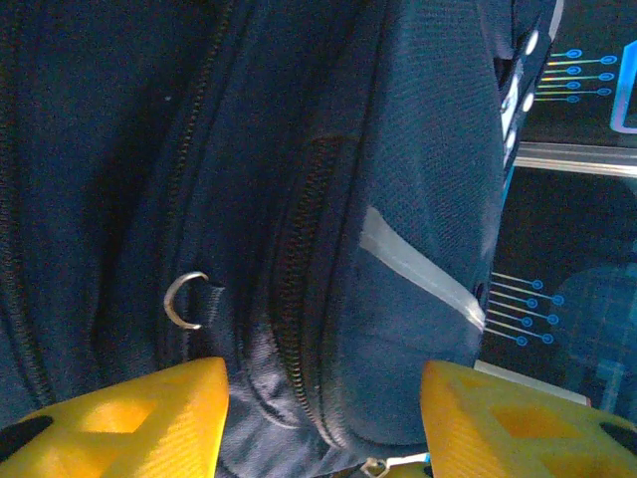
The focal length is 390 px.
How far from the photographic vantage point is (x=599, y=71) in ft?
1.73

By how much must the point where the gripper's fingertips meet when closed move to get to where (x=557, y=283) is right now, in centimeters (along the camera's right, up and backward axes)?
(44.4, -4.9, -62.1)

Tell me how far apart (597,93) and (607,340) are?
0.41 metres

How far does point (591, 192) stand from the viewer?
0.72m

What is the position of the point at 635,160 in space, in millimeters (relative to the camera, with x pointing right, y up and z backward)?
(558, 137, -674)

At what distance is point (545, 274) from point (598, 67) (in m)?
0.37

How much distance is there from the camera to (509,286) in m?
0.76

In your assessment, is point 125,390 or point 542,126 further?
point 542,126

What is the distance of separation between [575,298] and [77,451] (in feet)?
2.67

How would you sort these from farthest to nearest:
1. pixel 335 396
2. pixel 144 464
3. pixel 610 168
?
pixel 610 168 > pixel 335 396 > pixel 144 464

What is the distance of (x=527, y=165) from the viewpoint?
0.78 metres

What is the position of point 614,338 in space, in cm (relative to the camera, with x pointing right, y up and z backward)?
(50.6, -17.0, -65.4)

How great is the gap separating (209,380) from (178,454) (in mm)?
17

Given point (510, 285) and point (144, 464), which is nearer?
point (144, 464)

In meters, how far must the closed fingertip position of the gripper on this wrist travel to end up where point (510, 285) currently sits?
0.76

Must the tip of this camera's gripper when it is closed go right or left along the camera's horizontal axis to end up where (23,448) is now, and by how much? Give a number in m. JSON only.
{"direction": "left", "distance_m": 0.045}

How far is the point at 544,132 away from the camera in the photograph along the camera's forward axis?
0.72 meters

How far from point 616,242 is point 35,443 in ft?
2.78

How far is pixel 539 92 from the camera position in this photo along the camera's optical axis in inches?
24.10

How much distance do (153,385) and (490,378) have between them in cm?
6.7

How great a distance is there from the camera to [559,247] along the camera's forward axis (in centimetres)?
72.6

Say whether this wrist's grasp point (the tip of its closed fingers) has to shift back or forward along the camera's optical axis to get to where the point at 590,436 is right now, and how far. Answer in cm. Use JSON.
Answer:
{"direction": "back", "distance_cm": 3.4}

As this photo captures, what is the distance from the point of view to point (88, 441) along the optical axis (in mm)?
59

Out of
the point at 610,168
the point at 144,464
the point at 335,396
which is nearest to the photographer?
the point at 144,464

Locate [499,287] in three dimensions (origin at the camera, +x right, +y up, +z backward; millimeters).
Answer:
(359, -97, -765)

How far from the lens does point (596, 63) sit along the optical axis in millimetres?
517
